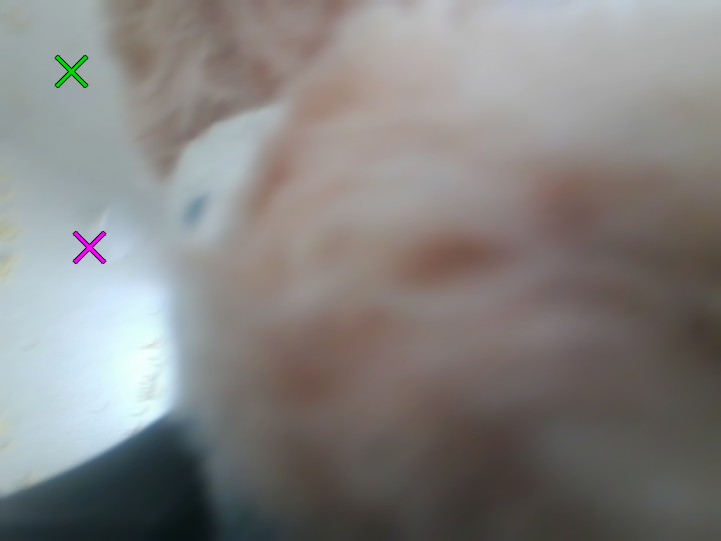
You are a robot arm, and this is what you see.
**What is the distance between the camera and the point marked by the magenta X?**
20.6 cm

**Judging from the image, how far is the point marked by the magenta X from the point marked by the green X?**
6.3 cm

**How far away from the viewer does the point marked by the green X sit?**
19.8 cm

